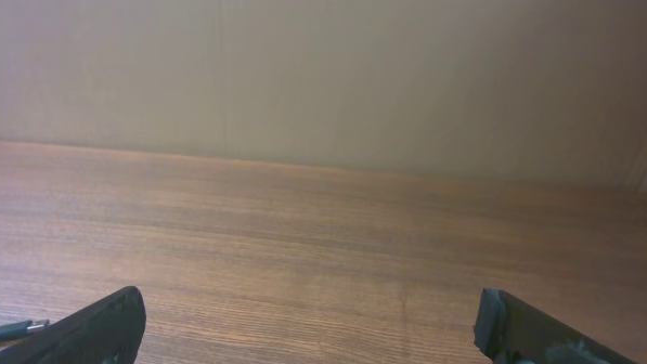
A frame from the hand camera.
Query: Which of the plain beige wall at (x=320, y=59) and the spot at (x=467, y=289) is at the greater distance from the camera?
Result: The plain beige wall at (x=320, y=59).
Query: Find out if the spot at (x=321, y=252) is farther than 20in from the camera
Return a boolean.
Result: False
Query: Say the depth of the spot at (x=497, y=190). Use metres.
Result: Approximately 0.592m.
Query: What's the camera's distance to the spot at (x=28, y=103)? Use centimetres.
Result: Approximately 63.8cm.
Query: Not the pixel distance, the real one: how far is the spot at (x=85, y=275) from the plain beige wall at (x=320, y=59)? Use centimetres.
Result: Approximately 43.8cm.
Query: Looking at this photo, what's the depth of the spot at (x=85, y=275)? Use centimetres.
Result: Approximately 35.7cm.
